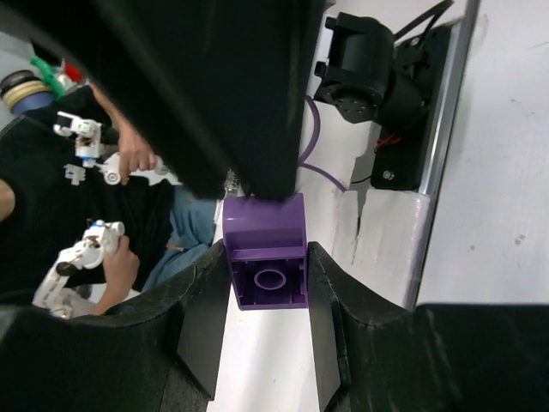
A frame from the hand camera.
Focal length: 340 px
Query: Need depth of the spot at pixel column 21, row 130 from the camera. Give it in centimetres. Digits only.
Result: 89.0
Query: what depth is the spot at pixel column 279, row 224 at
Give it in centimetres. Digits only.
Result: 12.6
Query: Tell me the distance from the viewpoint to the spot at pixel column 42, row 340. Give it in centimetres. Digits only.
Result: 3.7
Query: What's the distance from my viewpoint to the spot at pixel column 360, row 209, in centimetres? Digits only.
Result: 45.4
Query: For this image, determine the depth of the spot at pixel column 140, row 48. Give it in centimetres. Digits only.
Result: 6.3
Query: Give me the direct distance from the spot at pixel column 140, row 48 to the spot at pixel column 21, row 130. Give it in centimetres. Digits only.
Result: 107.5
